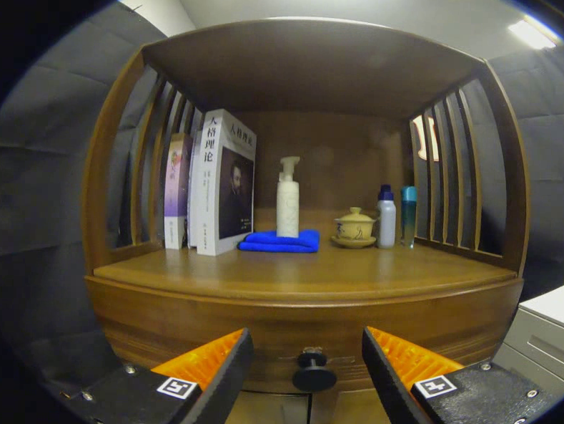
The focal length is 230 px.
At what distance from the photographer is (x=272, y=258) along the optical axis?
338 millimetres

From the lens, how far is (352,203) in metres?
0.537

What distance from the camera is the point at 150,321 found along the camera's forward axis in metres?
0.191

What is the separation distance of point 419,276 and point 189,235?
0.365 m

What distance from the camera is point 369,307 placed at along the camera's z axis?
176 mm

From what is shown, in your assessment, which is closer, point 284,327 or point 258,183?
point 284,327

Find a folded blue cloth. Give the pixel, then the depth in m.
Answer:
[279, 241], 0.401 m

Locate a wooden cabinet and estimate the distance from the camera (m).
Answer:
(307, 316), 0.179 m

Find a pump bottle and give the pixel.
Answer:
[287, 198]

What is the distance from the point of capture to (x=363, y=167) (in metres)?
0.534

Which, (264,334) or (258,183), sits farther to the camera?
(258,183)

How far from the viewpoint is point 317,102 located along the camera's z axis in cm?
48.6

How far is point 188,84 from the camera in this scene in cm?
38.0

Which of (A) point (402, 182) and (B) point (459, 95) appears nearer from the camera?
(B) point (459, 95)

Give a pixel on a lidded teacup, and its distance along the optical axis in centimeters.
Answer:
(354,227), 41.1 centimeters

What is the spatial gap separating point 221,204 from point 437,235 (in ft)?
1.381

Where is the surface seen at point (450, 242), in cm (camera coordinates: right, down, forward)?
(31.3, 5.8, 35.2)

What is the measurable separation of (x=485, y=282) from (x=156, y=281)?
36.3 centimetres

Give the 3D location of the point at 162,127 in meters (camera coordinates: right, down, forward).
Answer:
(-0.216, -0.177, 0.355)

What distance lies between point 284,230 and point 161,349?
317mm

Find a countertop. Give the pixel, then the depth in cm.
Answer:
(299, 271), 27.3 cm

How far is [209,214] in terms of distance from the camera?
34.7 centimetres
